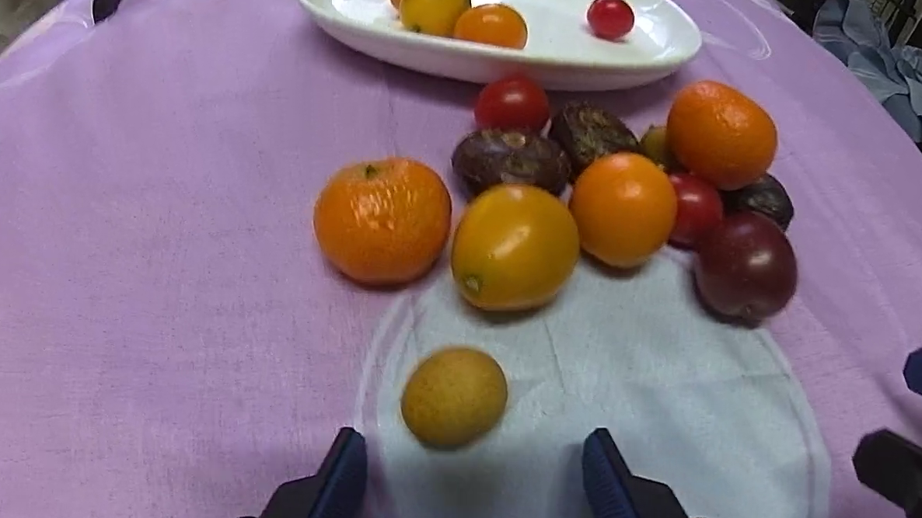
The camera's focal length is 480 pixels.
Suppose the photo is turned upside down. Does the purple plum near column 746, row 269 end up nearer the top than the small yellow-brown fruit near column 455, row 398?
Options: yes | no
Answer: no
Suppose the cherry tomato near column 610, row 17 gets carried past the small yellow-brown fruit near column 455, row 398 to its far side. Would it go left or right across the image?
Options: right | left
Answer: left
Hooking the cherry tomato near column 610, row 17 and towing it leftward across the picture would take it which way, toward the centre or away from the centre?
Options: toward the centre | away from the centre
Answer: toward the centre
Placing cropped thumbnails of the small yellow-brown fruit near column 455, row 398 and the purple plum near column 746, row 269 side by side in their original left-to-right order, which would be at the right end, the small yellow-brown fruit near column 455, row 398 or the purple plum near column 746, row 269?
Options: the purple plum | the small yellow-brown fruit
Answer: the purple plum
